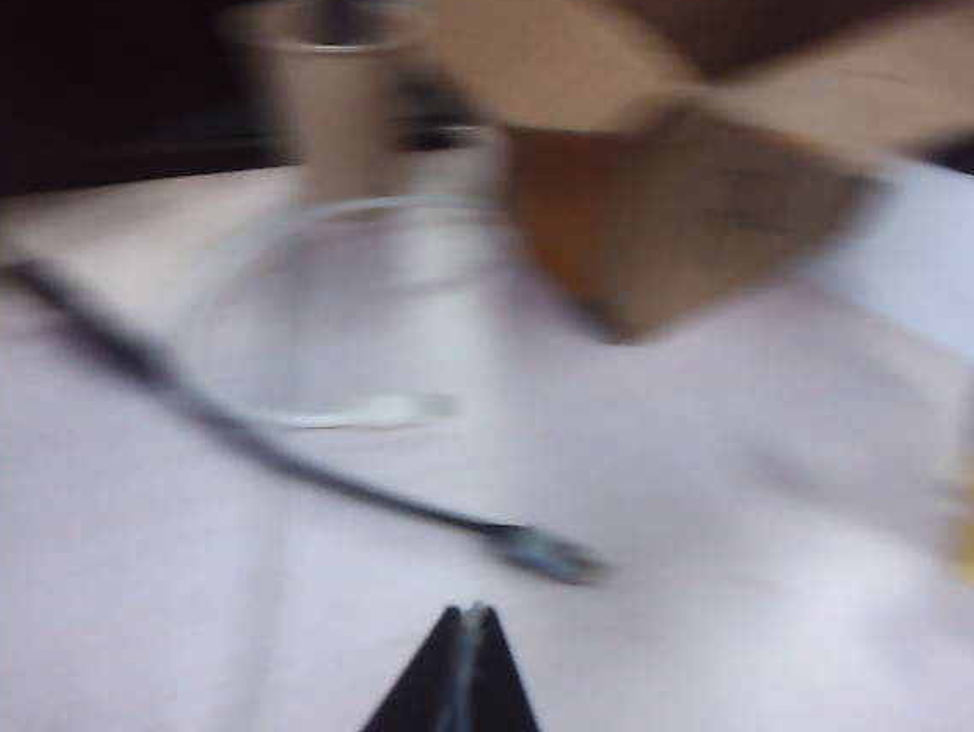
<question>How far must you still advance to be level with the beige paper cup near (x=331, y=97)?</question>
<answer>Around 29.0 cm to go.</answer>
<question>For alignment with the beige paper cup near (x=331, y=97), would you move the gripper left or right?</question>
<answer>The answer is left.</answer>
